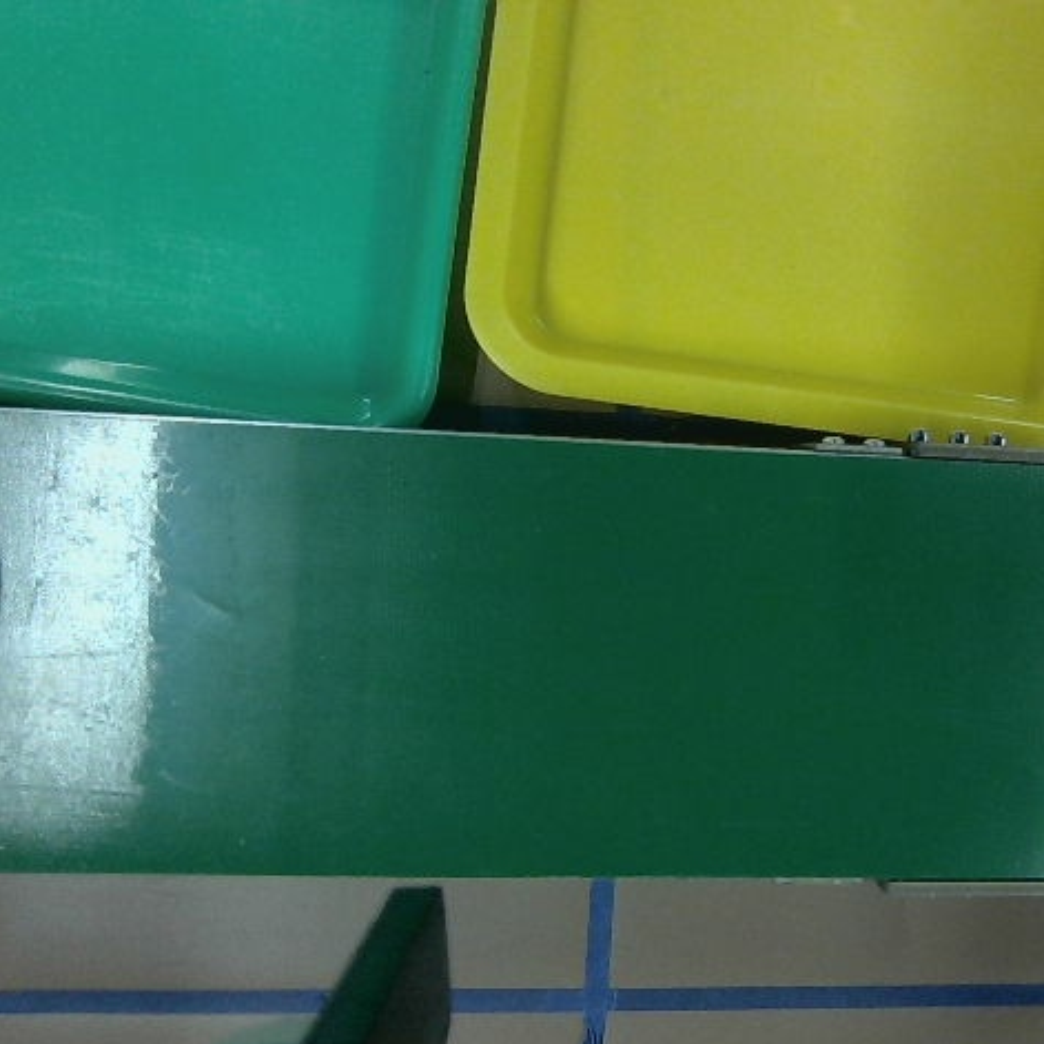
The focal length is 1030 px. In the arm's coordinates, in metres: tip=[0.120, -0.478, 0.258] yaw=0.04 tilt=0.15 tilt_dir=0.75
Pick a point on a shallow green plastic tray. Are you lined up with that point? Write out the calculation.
Shallow green plastic tray: at (211, 187)
Going straight down, the gripper lands at: (648, 697)
Offset right in the image ~ -0.156 m
Offset up in the image ~ 0.188 m
Image right, in the arm's axes = (cos(yaw), sin(yaw)) = (cos(0.04), sin(0.04)) = (0.999, 0.040)
Image up, in the arm's axes = (-sin(yaw), cos(yaw)) = (-0.040, 0.999)
Move = offset right * image right + offset up * image up = -0.156 * (0.999, 0.040) + 0.188 * (-0.040, 0.999) = (-0.163, 0.182) m
New position = tip + move = (0.120, -0.478) + (-0.163, 0.182) = (-0.043, -0.296) m
Distance to move = sqrt((-0.163)**2 + 0.182**2) = 0.244 m
Lined up (within 0.02 m)? 0.244 >= 0.02, so no
